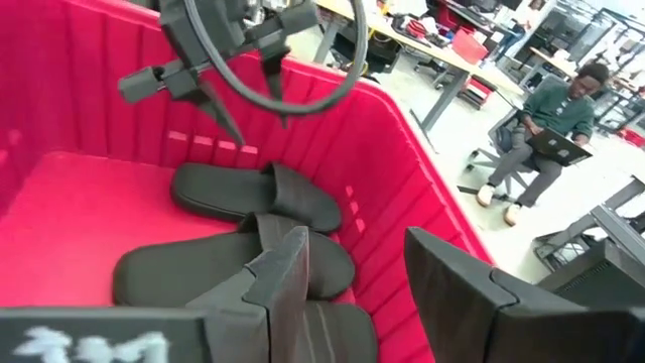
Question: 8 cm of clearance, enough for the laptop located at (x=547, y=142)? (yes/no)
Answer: no

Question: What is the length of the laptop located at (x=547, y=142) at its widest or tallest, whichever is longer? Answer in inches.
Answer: about 14.3 in

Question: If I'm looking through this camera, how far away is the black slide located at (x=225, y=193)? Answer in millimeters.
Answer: about 430 mm

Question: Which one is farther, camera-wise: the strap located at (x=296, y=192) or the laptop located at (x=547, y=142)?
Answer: the laptop

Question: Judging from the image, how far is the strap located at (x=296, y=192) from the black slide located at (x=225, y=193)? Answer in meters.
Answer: about 0.095 m

